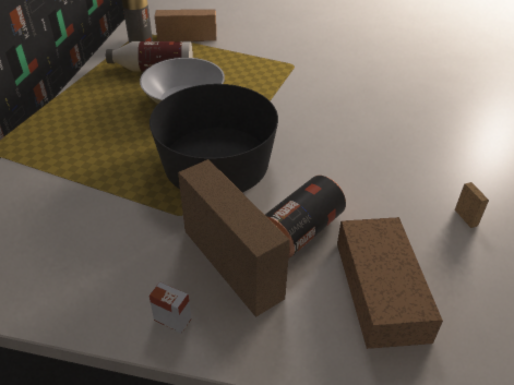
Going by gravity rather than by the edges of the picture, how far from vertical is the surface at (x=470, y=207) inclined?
0°.

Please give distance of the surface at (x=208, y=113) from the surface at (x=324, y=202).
29.8 cm.

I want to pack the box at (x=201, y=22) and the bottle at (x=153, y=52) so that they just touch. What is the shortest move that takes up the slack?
9.2 cm.

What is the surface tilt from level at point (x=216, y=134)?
0°.

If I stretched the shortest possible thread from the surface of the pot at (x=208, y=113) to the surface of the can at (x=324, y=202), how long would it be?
7.4 cm.

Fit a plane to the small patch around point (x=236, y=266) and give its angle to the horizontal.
90°.

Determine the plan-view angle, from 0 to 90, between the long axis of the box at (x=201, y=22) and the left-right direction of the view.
2°.

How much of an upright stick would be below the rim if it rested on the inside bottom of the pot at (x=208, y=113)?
8.1 cm.

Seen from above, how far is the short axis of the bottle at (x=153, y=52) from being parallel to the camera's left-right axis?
90°.

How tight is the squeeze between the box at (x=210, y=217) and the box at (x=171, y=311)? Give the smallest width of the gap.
6.6 cm.

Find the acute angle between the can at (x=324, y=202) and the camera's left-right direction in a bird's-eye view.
47°.

